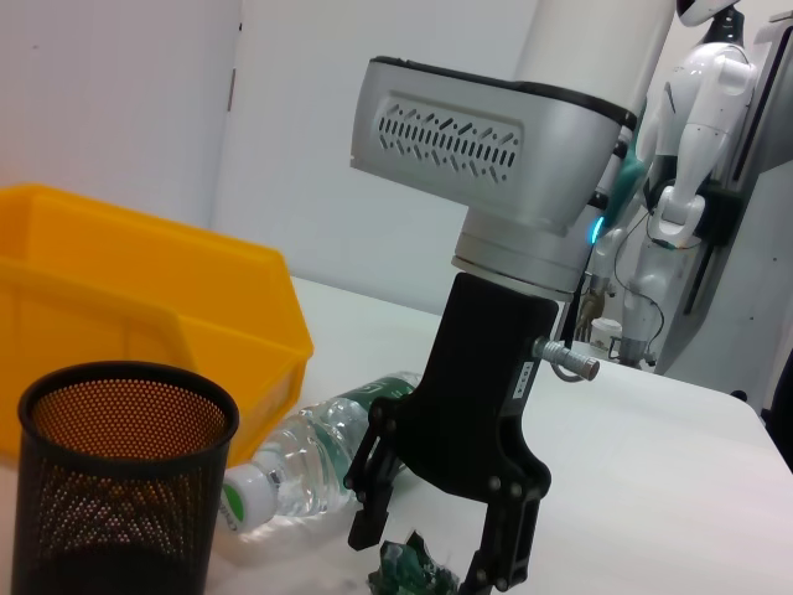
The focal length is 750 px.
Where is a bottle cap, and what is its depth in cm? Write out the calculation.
Location: (249, 496)
Opposite edges: (244, 532), (254, 465)
Size in the image = √((254 - 244)² + (532 - 465)²) = 68 px
True size ≈ 3.2 cm
Depth = focal length · true size / size in the image = 750 · 3.2 / 68 = 35.3 cm
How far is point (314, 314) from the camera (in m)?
0.735
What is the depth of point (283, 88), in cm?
79.0
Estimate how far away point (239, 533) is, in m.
0.373
